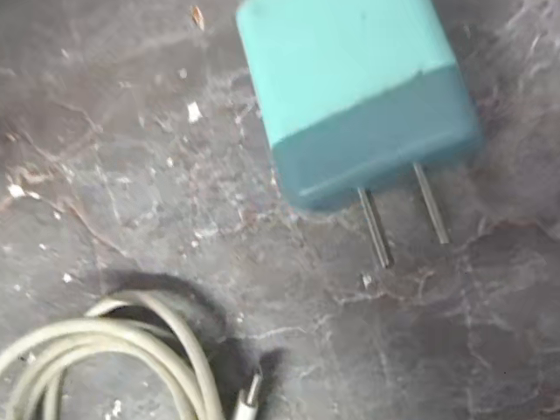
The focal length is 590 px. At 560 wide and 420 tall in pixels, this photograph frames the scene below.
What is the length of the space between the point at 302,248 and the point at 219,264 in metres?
0.02

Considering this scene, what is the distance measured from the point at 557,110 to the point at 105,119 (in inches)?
4.78

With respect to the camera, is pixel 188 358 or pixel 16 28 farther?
pixel 16 28

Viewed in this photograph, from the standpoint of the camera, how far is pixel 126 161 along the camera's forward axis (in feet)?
0.55

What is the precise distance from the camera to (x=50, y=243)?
0.585ft

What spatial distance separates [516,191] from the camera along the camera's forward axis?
0.13 meters

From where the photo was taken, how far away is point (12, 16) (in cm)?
18.7

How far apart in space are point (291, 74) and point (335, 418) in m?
0.08

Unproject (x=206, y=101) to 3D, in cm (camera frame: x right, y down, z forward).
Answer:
(-2.0, -2.8, 16.0)

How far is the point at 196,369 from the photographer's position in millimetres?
149

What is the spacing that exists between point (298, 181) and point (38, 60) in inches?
4.21

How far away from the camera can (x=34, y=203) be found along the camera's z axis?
181 mm

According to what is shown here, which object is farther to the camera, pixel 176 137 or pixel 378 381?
pixel 176 137

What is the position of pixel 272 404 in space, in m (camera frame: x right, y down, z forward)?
(-0.002, 0.045, 0.151)

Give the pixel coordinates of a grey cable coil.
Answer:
(101, 409)

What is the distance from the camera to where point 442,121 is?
0.11 m

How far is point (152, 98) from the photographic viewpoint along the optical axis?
0.545 ft

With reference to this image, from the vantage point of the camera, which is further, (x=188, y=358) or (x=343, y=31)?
(x=188, y=358)
